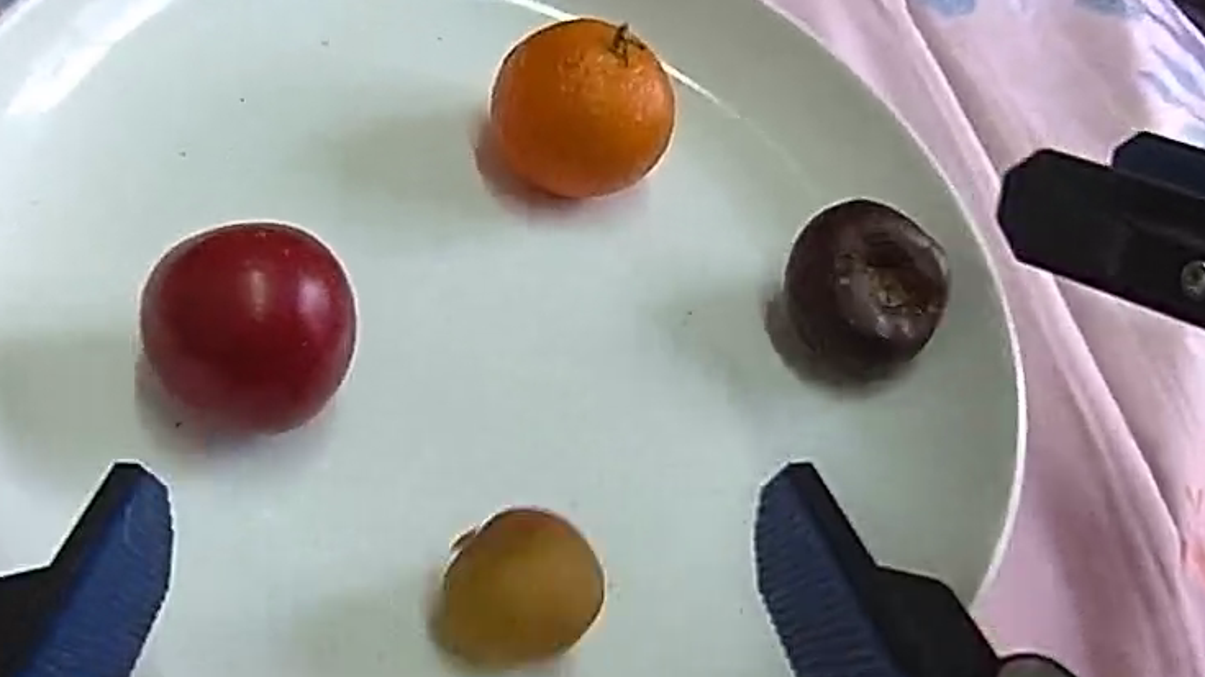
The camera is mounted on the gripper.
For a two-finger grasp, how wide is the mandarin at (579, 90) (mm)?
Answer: About 45 millimeters.
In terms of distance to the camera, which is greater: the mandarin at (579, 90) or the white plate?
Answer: The white plate.
